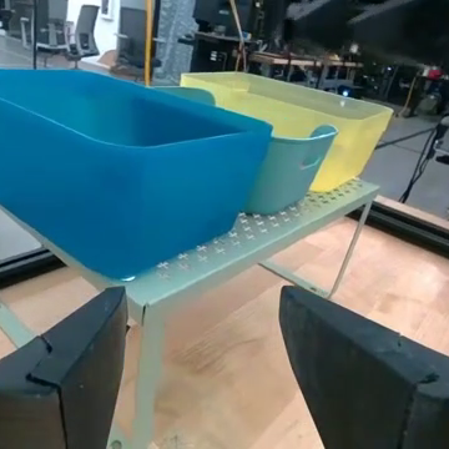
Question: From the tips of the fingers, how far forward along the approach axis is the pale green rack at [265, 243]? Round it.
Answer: 14 centimetres

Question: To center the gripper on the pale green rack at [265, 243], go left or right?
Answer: Right

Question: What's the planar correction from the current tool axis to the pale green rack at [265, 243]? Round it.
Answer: Right: 5 centimetres, down: 4 centimetres

